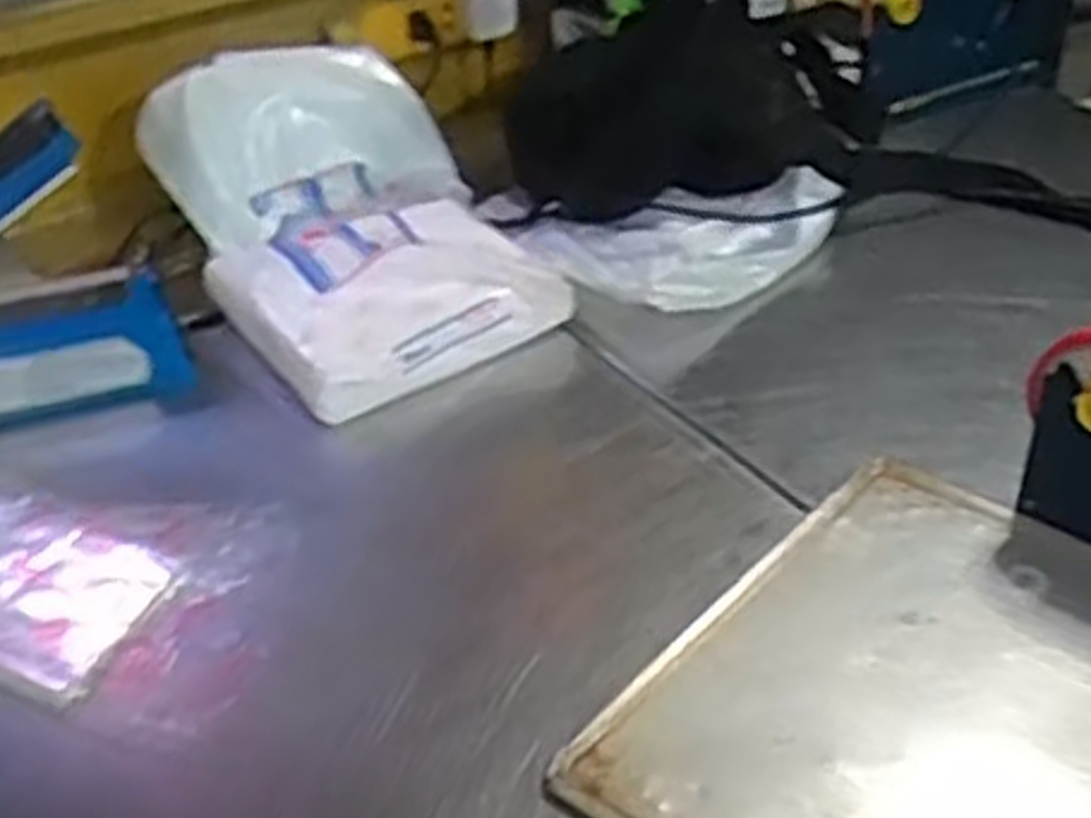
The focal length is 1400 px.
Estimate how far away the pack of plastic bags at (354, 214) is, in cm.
102.8
